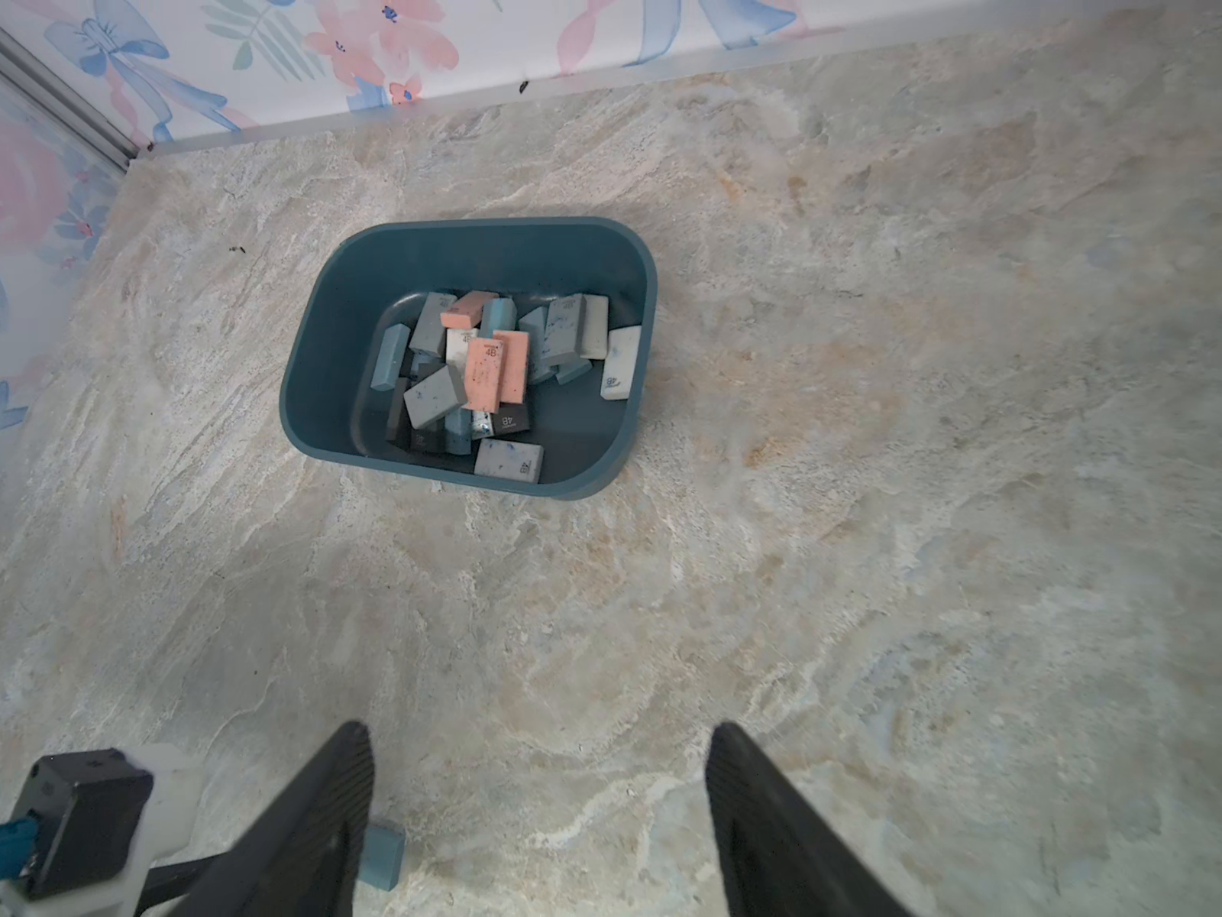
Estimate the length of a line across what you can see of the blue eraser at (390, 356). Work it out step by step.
Real size: about 4.8 cm
Opposite edges: (381, 390), (399, 324)
Apparent size = sqrt((399 - 381)^2 + (390 - 324)^2) = 68 px
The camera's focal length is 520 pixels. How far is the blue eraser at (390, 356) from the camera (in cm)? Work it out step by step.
Distance from the camera = focal length * real size / apparent size = 520 * 4.8 / 68 = 36.7 cm
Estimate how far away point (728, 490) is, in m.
0.308
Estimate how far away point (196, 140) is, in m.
0.608
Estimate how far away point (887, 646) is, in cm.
26.4
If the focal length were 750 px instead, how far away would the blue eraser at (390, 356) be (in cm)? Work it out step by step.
Distance from the camera = focal length * real size / apparent size = 750 * 4.8 / 68 = 52.9 cm
